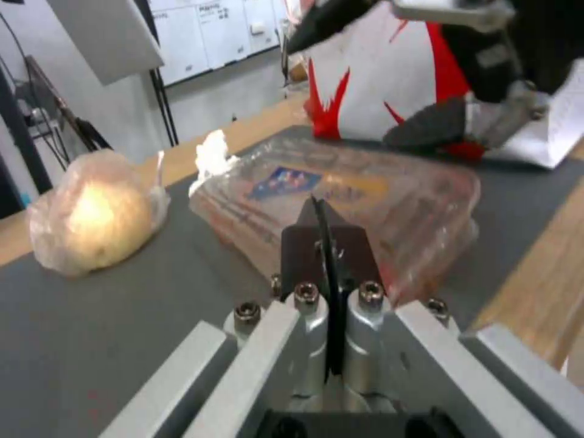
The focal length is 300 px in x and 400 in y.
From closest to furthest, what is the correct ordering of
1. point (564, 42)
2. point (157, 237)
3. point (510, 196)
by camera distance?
point (564, 42) < point (510, 196) < point (157, 237)

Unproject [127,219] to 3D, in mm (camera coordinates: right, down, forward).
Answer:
(-150, 1, 267)

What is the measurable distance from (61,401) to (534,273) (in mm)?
248

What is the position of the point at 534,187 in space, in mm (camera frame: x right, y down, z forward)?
(160, -15, 193)

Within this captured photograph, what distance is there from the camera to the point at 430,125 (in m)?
0.18

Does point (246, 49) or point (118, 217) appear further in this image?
point (246, 49)

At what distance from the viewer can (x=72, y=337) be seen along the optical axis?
0.20 metres

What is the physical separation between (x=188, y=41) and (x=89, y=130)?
3.252 ft

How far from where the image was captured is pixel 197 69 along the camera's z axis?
2.58 m

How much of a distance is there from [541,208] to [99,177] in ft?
1.10

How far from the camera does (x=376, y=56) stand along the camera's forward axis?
261 mm

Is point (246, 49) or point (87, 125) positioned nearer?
point (87, 125)

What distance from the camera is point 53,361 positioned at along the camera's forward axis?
18.3 centimetres

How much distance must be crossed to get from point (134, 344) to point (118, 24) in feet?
5.19

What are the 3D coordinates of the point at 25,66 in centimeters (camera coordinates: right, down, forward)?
(-180.6, -77.1, 197.9)

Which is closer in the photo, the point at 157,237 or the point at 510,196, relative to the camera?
the point at 510,196

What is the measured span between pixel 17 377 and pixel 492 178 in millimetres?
331

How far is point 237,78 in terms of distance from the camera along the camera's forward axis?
2.96m

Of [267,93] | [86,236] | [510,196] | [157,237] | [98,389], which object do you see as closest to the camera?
[98,389]

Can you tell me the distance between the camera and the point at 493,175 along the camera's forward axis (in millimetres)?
218

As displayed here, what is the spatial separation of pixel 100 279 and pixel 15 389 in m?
0.08

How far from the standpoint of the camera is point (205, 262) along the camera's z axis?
23.7 centimetres

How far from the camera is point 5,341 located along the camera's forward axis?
0.21 metres
